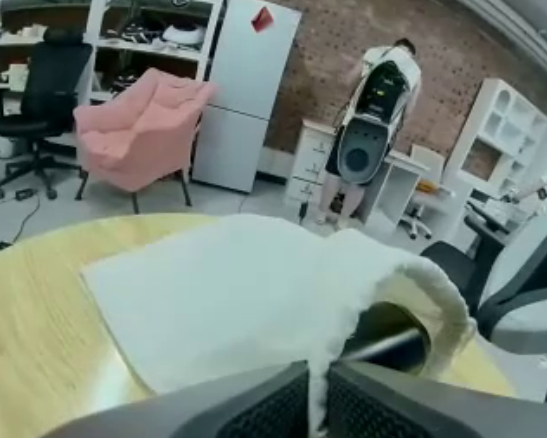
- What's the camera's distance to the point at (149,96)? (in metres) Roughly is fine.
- 1.84 metres.
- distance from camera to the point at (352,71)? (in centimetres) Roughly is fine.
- 253 centimetres.
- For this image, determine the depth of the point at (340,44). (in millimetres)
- 2413 millimetres.
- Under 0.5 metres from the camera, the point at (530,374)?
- No.
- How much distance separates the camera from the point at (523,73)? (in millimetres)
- 2320 millimetres.
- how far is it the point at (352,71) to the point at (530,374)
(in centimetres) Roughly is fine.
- 321 centimetres.
